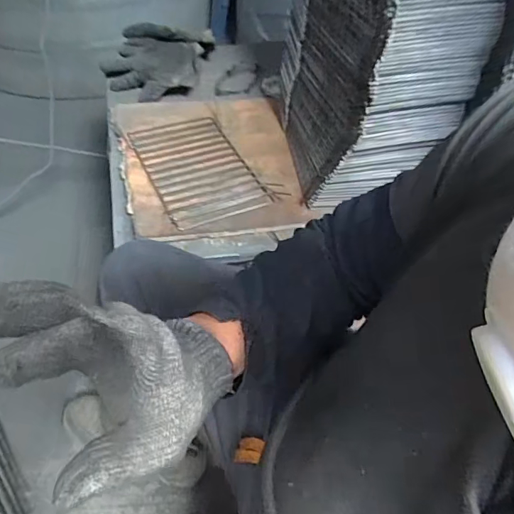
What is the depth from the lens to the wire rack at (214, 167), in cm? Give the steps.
Edges: (125, 134), (288, 195)
Real size across the line of sight ≈ 32.7 cm
Size in pixels = √((288 − 125)² + (195 − 134)²) = 174 px
Focal length ≈ 440 px
Depth = focal length × real size ÷ size in pixels = 440 × 32.7 ÷ 174 = 82.7 cm
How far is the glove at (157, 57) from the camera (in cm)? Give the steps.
Edges: (100, 69), (214, 38)
Real size across the line of sight ≈ 26.3 cm
Size in pixels = √((214 − 100)² + (69 − 38)²) = 118 px
Depth = focal length × real size ÷ size in pixels = 440 × 26.3 ÷ 118 = 98.1 cm
